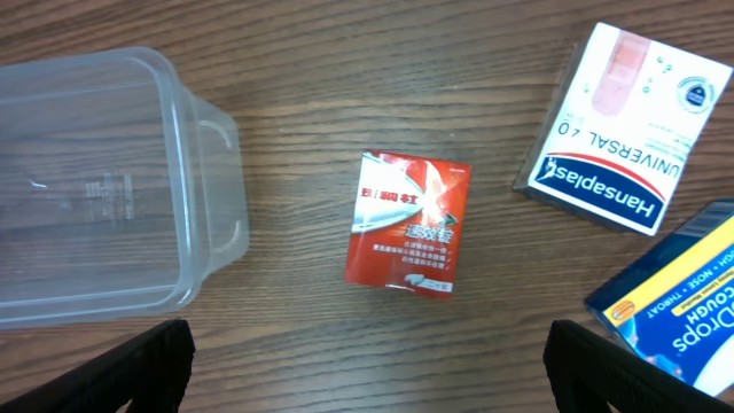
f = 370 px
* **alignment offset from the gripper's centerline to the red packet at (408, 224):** right by 0.028 metres; down by 0.039 metres
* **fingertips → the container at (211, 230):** 0.150 metres
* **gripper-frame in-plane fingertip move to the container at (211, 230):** left by 0.089 metres; down by 0.031 metres
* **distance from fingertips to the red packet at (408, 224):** 0.147 metres
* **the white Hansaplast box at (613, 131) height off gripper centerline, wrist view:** up by 0.020 metres
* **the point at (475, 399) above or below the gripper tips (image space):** below
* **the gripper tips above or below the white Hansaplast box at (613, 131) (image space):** below
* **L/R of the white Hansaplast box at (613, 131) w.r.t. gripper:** right
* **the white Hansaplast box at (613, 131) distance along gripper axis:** 0.146 metres
